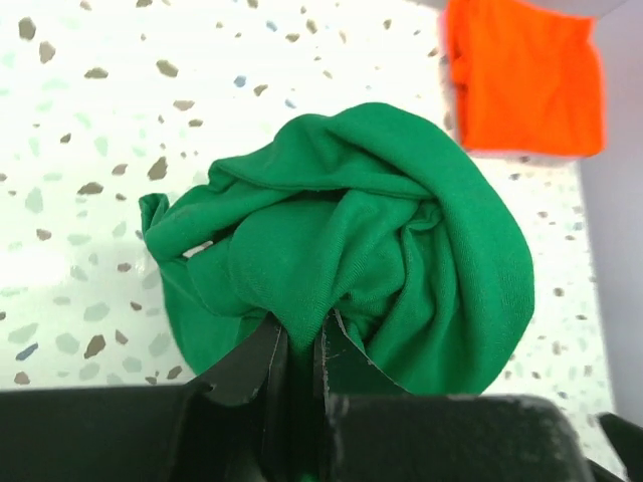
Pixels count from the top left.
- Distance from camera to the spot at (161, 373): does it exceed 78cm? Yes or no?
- No
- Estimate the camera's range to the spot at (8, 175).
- 31cm
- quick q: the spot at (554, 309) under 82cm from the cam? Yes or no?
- Yes
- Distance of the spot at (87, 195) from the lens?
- 33cm
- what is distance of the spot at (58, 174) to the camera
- 33cm
